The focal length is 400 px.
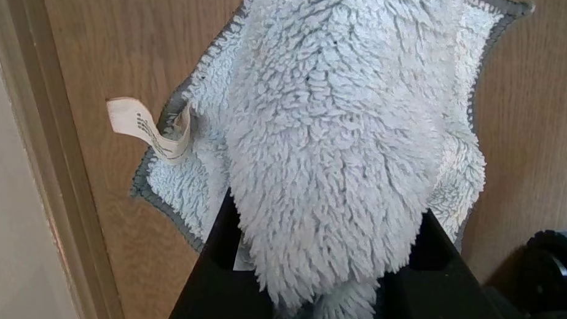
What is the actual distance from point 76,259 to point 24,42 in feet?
0.826

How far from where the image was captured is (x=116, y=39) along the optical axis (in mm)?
438

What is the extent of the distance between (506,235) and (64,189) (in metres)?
0.559

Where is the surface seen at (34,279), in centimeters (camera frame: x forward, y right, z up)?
(42.6, -26.9, -13.0)

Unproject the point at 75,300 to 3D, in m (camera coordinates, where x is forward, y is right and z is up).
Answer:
(0.491, -0.259, -0.175)

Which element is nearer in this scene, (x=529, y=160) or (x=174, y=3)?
(x=174, y=3)

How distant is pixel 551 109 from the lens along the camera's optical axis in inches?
18.48

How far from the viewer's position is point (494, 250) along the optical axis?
544 millimetres

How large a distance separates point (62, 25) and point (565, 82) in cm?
56.2

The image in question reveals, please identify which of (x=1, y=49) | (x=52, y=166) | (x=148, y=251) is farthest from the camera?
(x=148, y=251)

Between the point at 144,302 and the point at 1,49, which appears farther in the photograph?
the point at 144,302

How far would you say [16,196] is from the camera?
398 millimetres

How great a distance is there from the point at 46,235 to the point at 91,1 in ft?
0.854

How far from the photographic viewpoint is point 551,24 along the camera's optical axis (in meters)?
0.433

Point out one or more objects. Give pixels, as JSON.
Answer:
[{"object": "cloth", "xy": [332, 125]}]

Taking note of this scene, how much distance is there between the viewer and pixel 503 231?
0.532m

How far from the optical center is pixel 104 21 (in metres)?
0.431

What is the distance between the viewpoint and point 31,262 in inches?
16.58
